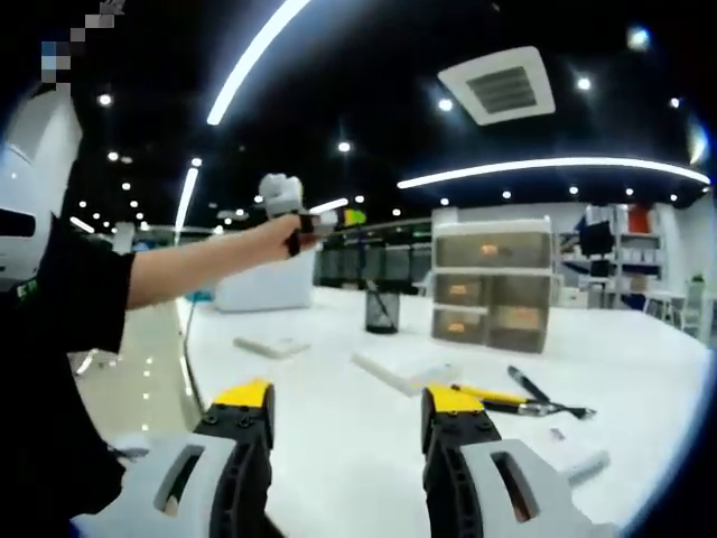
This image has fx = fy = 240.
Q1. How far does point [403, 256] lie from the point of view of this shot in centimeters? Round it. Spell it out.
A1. five hundred fifty-one centimetres

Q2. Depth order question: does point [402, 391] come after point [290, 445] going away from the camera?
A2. yes

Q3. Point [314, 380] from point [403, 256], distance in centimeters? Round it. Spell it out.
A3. five hundred forty-three centimetres

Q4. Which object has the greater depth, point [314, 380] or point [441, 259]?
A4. point [441, 259]

